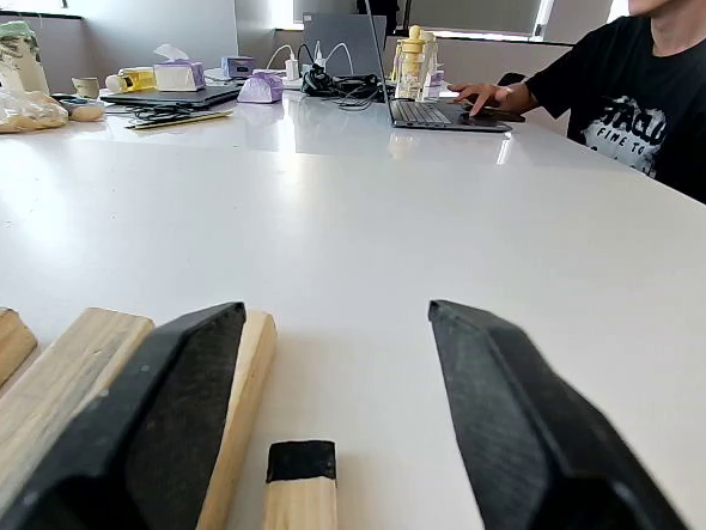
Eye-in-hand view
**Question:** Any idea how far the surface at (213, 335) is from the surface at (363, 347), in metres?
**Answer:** 0.123 metres

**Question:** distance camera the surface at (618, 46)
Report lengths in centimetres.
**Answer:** 80.3 centimetres

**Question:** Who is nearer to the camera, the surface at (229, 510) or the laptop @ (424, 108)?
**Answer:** The surface at (229, 510)

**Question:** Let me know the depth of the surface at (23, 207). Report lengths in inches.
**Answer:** 12.6 inches

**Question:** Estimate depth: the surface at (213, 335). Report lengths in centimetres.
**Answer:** 8.2 centimetres

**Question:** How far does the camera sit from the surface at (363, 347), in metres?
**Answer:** 0.195 metres

